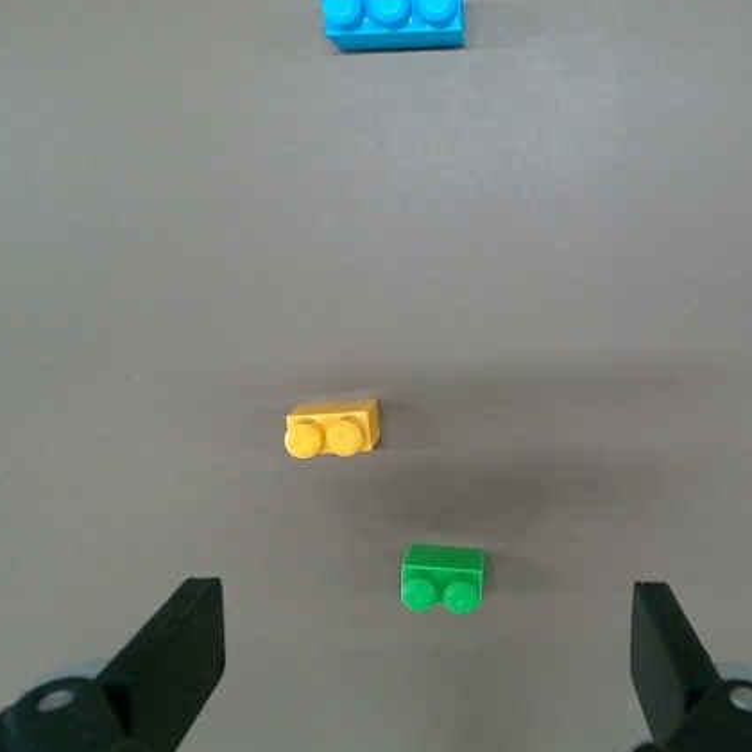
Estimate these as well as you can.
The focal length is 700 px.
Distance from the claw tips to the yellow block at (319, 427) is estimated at 14 in.
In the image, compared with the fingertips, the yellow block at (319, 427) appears higher.
